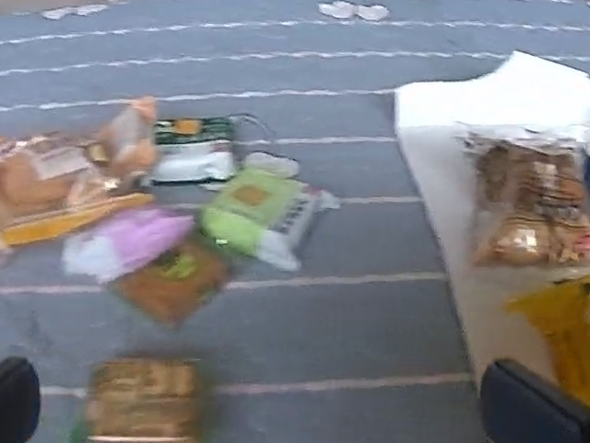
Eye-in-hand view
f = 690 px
**In a copy of this image mirrored top-to-bottom, is the green pack @ (258, 209) to the right or left of the pink pack @ (130, 241)?**
Right.

**Hit the single small biscuit pack @ (146, 411) sideways toward the nearest side edge of the frame. Which way is that, left or right?**
Left.

**Cutting away the image from the bottom up, is the pink pack @ (130, 241) gone before the single small biscuit pack @ (146, 411)?**
No.

